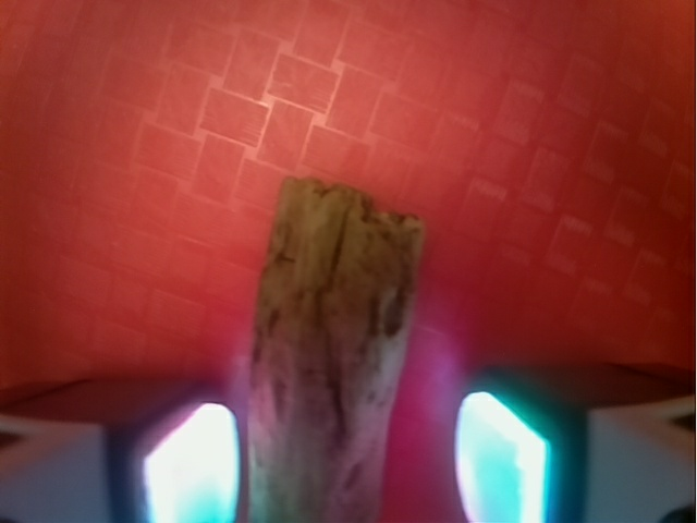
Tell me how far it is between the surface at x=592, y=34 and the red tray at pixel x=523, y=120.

approx. 2.3 centimetres

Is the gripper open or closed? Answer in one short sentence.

The gripper is open.

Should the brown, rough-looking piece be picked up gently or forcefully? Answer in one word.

Gently

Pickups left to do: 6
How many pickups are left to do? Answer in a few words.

6 pickups

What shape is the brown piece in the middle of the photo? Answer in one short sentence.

It is a long, narrow strip with a jagged end.

